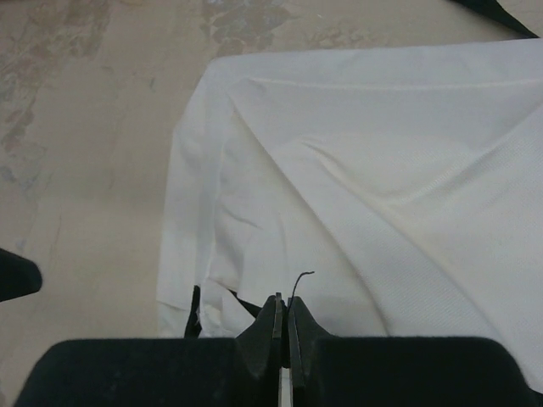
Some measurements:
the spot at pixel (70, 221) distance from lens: 40 centimeters
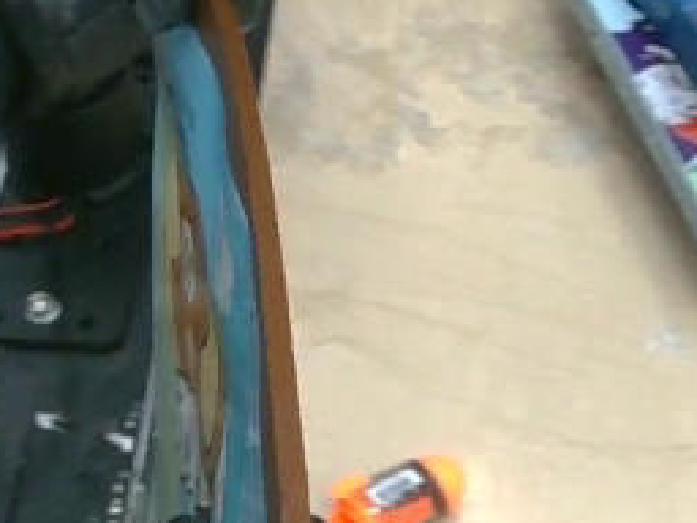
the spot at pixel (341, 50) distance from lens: 59 centimeters
